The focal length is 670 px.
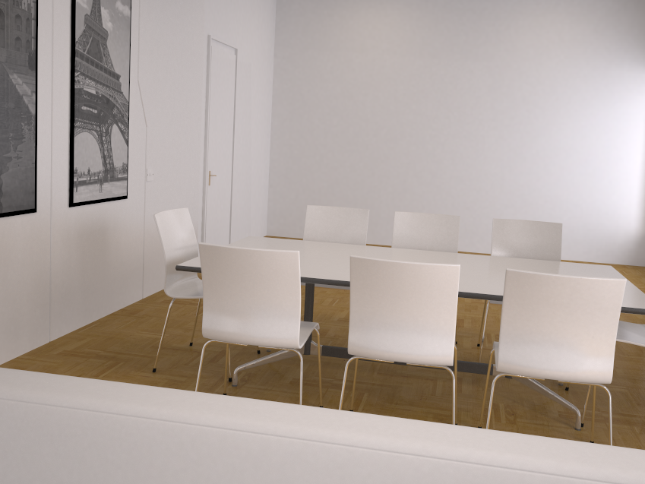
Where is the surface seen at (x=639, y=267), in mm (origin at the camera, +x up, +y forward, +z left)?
(-330, 8592, -4059)

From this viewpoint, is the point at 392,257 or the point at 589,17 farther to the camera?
the point at 589,17

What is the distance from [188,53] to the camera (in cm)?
620

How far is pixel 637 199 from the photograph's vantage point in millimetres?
8618

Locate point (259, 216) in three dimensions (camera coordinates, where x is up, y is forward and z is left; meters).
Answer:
(0.35, 9.35, 0.87)

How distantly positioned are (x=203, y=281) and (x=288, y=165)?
6.51m

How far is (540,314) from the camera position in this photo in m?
2.83

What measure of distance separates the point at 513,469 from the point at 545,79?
8.23m

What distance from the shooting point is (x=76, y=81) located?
4.48 metres

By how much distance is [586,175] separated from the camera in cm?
871

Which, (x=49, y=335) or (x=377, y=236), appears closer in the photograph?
(x=49, y=335)

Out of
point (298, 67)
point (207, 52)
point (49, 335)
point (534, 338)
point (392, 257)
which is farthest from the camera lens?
point (298, 67)

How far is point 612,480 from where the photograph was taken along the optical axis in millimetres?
1211

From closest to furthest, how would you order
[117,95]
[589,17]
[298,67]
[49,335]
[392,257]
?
[392,257], [49,335], [117,95], [589,17], [298,67]

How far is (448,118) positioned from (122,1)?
202 inches

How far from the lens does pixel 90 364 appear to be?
13.5 ft

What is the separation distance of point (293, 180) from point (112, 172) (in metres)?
4.67

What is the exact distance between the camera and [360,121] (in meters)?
9.24

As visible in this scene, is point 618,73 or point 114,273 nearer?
point 114,273

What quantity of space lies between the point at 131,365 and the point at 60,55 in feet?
6.64

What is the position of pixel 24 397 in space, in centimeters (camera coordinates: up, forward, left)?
(-33, 145, 63)

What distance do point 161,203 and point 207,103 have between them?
1651 millimetres

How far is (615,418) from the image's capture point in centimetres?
368
